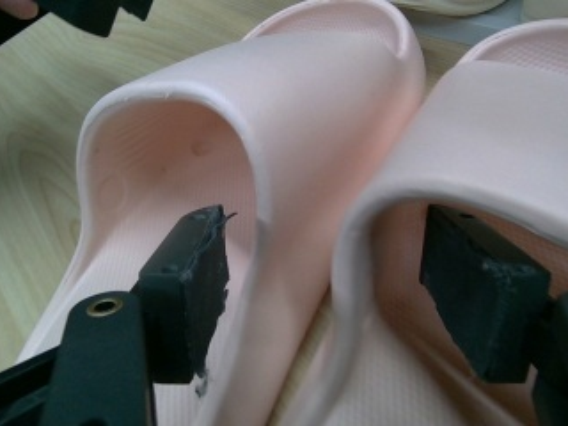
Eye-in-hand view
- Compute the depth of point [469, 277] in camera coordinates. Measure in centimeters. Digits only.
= 7.7
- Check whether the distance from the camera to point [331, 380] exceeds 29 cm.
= No.
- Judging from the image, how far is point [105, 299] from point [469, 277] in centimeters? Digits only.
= 6.9
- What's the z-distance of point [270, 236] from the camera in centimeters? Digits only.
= 11.0
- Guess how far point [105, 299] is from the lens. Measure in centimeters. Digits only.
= 6.8
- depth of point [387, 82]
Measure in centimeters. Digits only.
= 15.0
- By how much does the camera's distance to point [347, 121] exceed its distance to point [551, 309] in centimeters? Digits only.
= 6.3
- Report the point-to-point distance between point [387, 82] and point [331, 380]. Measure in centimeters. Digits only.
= 11.3
